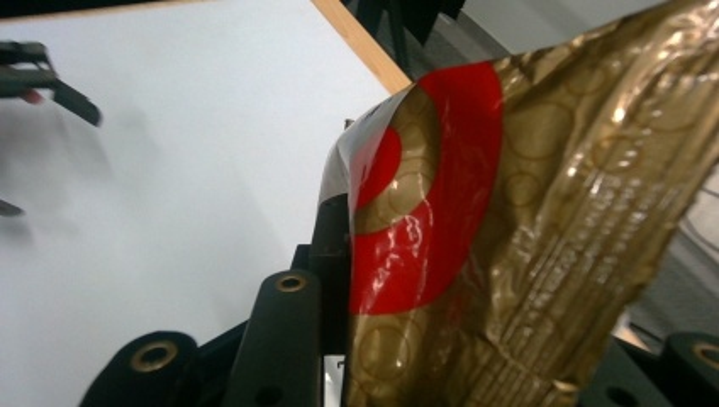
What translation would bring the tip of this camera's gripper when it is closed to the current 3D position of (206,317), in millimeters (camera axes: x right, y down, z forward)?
(-132, 86, 183)

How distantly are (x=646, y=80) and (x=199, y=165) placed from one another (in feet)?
1.24

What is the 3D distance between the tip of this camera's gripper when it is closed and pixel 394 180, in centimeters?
4.7

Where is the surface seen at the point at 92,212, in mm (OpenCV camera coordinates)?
(-235, 9, 322)

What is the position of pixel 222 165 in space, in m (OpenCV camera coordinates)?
(-0.138, -0.038, 0.373)

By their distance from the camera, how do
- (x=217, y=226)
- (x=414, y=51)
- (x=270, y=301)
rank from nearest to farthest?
(x=270, y=301) → (x=217, y=226) → (x=414, y=51)

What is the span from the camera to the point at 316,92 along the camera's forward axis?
452 millimetres

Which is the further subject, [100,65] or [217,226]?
[100,65]

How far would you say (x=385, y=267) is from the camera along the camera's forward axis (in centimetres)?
6.6

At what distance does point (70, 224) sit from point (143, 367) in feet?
1.08

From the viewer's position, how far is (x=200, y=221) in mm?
337

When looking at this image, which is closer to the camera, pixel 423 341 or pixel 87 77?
pixel 423 341

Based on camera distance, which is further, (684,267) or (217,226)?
(684,267)

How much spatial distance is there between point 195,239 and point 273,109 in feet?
0.58

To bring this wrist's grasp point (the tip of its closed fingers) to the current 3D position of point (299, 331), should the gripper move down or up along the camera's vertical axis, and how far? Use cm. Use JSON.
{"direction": "down", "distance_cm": 1.7}

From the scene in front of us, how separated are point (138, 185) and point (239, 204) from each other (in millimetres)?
95

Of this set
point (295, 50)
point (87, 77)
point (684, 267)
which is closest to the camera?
point (87, 77)

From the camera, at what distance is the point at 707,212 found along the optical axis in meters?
1.38

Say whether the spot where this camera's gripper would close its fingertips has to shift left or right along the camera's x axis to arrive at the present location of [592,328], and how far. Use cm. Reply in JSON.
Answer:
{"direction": "right", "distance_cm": 2.5}

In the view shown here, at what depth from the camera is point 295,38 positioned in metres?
0.50

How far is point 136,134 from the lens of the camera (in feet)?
1.22

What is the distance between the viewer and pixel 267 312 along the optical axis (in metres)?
0.07

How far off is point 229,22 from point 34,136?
0.866 ft

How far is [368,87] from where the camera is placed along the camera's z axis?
0.48 m

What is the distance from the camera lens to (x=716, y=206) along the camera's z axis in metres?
1.41

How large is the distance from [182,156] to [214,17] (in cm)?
23.4

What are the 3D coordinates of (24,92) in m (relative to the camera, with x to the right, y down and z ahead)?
(-0.266, -0.088, 0.292)
